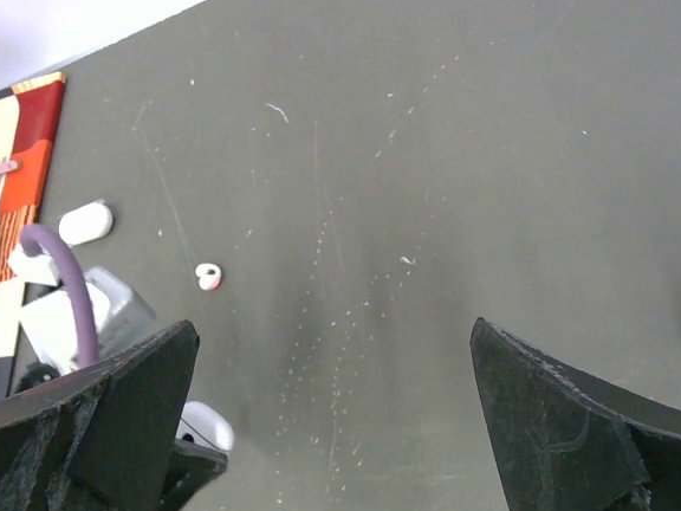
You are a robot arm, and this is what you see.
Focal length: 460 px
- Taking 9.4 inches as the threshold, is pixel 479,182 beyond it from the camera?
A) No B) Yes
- B
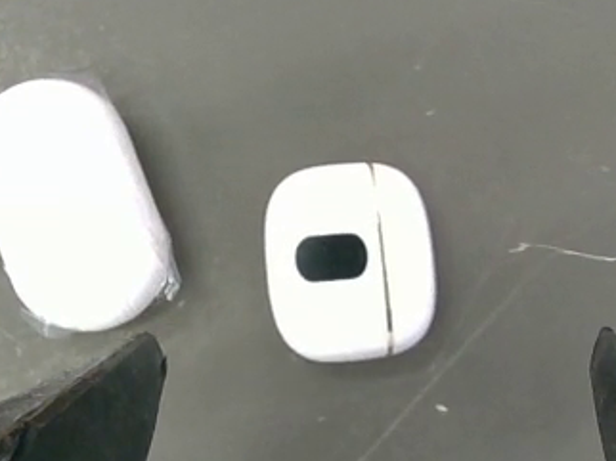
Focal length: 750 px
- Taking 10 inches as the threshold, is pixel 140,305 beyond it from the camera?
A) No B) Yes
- A
